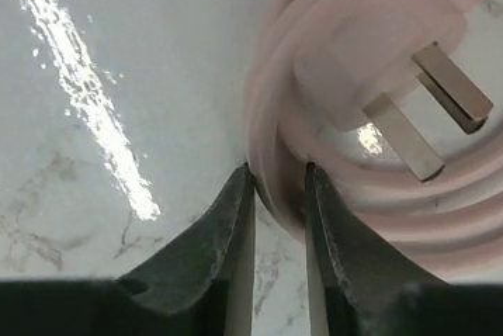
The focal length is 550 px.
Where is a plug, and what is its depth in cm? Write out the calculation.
Location: (384, 45)
Edges: (347, 130), (459, 9)
Apparent size = sqrt((459 - 347)^2 + (130 - 9)^2) = 165 px
Real size ≈ 3.5 cm
Distance = focal length * real size / apparent size = 550 * 3.5 / 165 = 11.7 cm
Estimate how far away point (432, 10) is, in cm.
11.0
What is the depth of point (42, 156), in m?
0.15
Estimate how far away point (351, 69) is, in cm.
11.2
